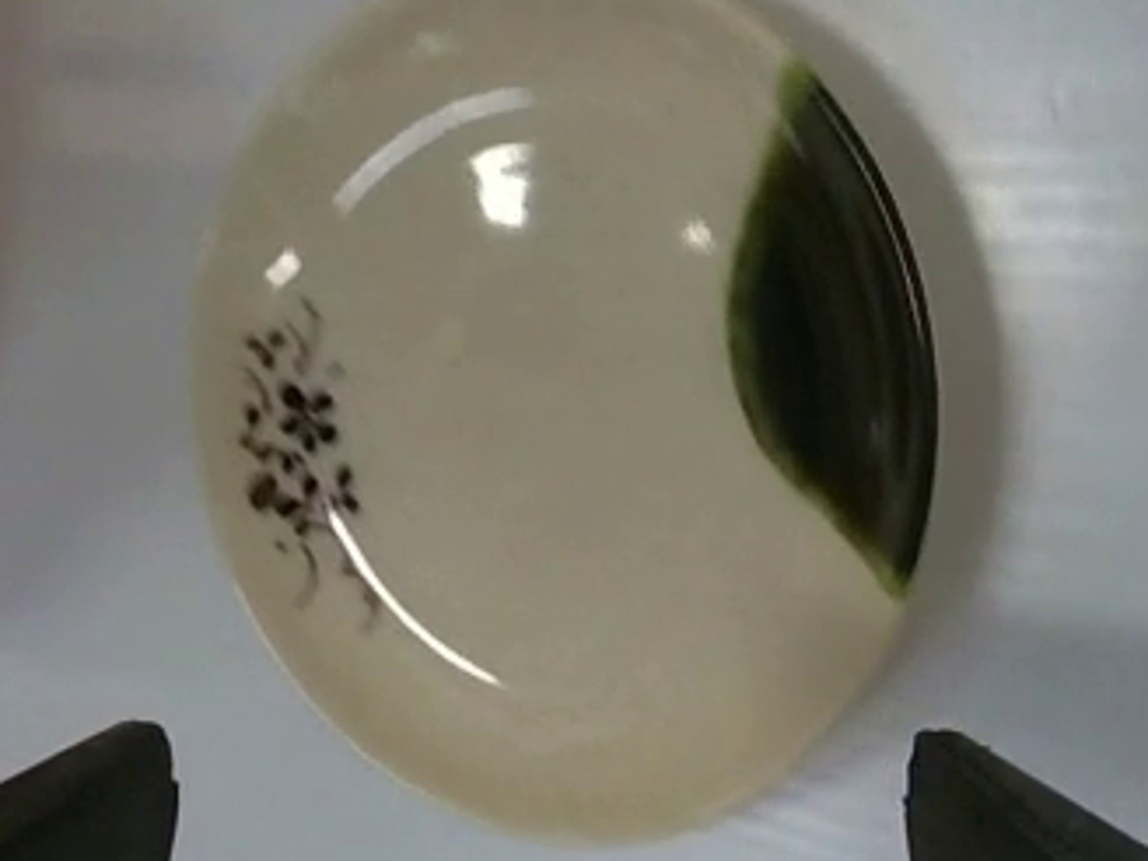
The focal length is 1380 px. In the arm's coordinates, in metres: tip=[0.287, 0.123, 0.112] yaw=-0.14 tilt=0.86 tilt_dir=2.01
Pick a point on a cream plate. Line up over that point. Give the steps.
Cream plate: pixel (568, 379)
Where the gripper would land: (844, 616)
Offset right in the picture ≈ -0.054 m
Offset up in the picture ≈ 0.037 m
Picture right, in the arm's axes = (cos(yaw), sin(yaw)) = (cos(-0.14), sin(-0.14)) = (0.990, -0.140)
Picture up, in the arm's axes = (-sin(yaw), cos(yaw)) = (0.140, 0.990)
Move = offset right × picture right + offset up × picture up = -0.054 × (0.990, -0.140) + 0.037 × (0.140, 0.990) = (-0.048, 0.044) m
Goal = tip + move = (0.287, 0.123) + (-0.048, 0.044) = (0.239, 0.167) m
Distance to move = √((-0.048)² + 0.044²) = 0.065 m
Lined up to begin with (within 0.02 m)? 0.065 ≥ 0.02, so no
